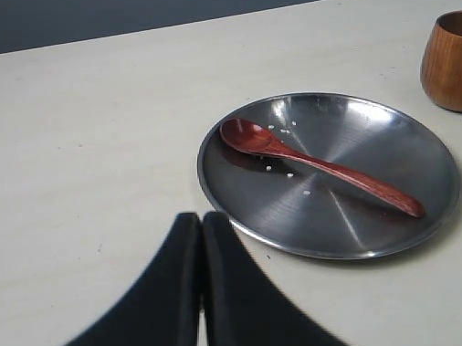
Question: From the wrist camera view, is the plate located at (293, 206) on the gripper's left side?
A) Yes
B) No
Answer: B

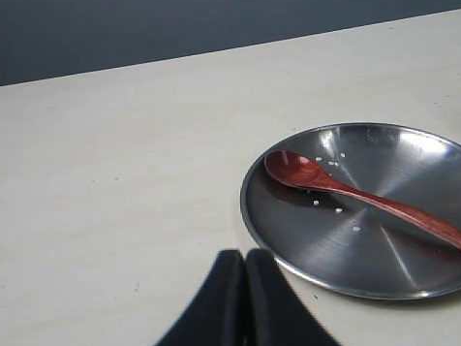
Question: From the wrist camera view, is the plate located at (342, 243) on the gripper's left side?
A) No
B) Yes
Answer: A

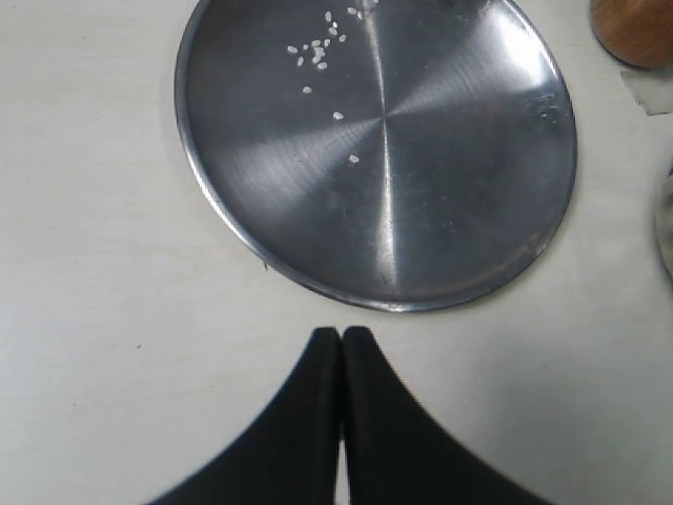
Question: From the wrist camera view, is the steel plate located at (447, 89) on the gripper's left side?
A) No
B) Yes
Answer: A

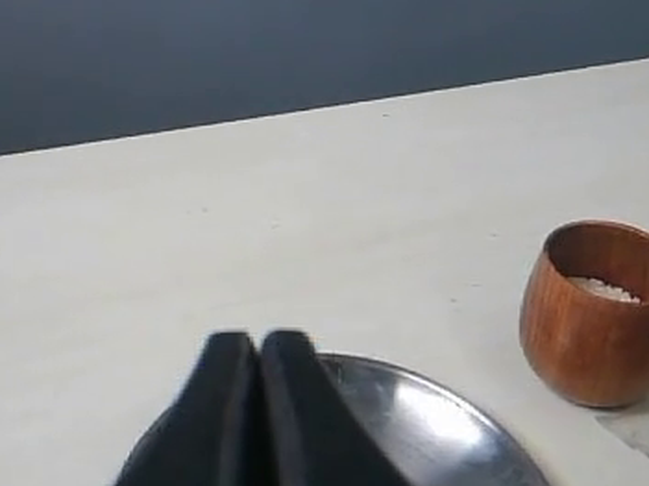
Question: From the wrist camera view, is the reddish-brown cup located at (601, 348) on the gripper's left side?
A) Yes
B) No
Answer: B

